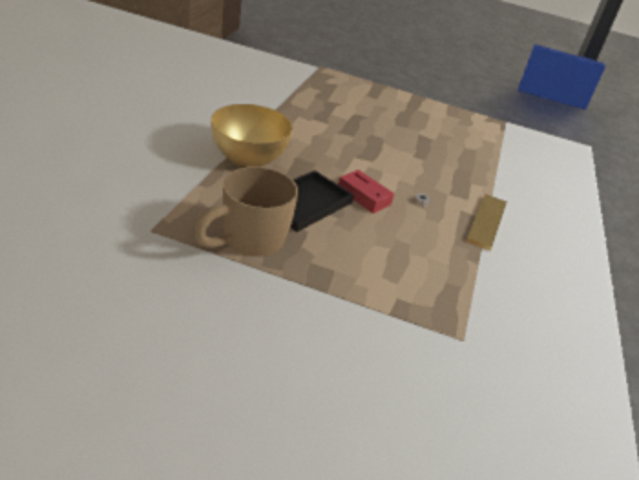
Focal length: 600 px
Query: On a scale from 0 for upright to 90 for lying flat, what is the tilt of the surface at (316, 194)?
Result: 89°
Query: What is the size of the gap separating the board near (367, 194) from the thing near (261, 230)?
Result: 114 mm
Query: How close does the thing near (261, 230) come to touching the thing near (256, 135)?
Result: 75 mm
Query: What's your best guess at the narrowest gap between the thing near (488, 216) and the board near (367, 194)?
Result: 102 mm
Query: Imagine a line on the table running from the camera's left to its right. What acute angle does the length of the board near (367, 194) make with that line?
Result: 46°
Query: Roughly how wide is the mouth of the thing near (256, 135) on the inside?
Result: 98 mm
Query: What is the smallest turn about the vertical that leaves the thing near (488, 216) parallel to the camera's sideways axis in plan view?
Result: 66°
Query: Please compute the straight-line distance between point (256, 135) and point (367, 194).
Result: 181 mm
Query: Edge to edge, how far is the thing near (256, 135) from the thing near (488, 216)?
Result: 248 mm
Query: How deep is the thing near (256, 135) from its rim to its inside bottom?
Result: 47 mm
